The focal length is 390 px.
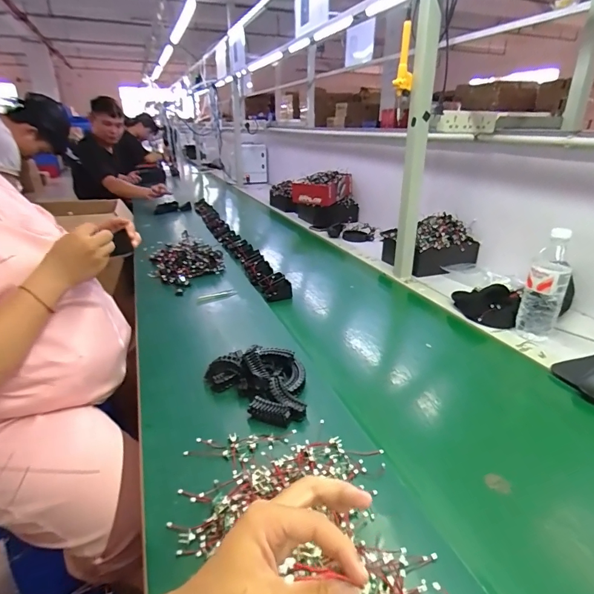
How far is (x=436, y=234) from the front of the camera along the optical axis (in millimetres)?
1174

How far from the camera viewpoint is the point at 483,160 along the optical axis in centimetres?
113.9

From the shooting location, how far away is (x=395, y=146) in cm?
182.4

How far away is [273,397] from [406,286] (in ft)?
2.116

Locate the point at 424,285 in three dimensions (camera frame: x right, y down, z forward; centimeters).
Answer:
(35.8, -3.3, 109.6)

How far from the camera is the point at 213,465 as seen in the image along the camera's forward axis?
506mm

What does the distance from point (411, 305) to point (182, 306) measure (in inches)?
25.43

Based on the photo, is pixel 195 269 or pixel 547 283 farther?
pixel 195 269

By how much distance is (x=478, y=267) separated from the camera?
1242 mm

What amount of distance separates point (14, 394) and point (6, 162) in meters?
1.233

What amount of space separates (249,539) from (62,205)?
220.5cm

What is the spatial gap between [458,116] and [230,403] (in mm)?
938

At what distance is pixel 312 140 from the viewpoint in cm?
226.4

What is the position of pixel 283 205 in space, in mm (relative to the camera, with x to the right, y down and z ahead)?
(-68, -459, 1964)

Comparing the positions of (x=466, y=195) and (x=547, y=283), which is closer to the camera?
(x=547, y=283)

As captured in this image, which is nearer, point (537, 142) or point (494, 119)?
point (537, 142)

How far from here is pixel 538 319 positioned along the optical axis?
82.9cm

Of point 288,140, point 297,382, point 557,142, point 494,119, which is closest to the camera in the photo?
point 297,382

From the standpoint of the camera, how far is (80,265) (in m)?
0.645

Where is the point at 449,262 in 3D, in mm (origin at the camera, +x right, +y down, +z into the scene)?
(465, -104, 1198)

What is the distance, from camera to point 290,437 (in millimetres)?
543

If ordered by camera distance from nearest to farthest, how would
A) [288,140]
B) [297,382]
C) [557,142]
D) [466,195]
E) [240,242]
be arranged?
[297,382], [557,142], [466,195], [240,242], [288,140]

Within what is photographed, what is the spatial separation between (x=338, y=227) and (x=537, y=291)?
963 millimetres
